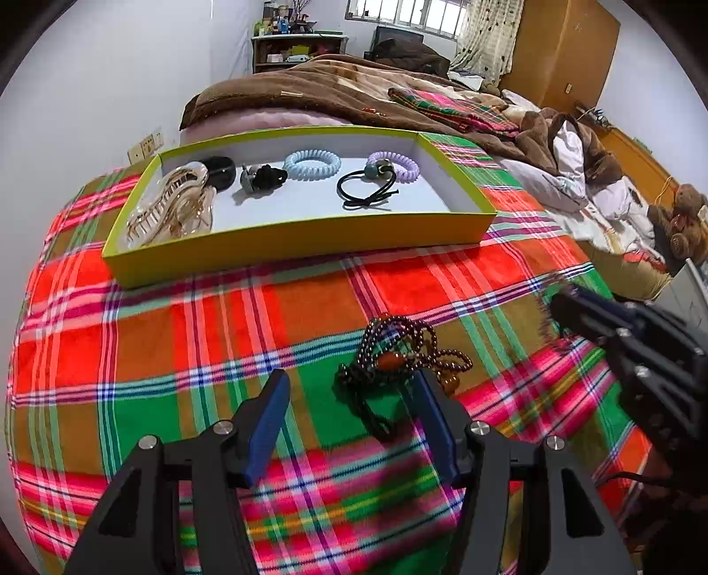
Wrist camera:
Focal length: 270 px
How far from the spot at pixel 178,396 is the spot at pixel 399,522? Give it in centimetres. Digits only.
12.1
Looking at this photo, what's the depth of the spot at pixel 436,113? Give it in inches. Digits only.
21.2
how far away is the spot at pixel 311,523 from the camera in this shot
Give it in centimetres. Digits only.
8.8
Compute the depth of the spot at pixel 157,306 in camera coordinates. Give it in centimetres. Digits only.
13.5
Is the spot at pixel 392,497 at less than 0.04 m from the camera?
no
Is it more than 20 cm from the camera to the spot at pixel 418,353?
no
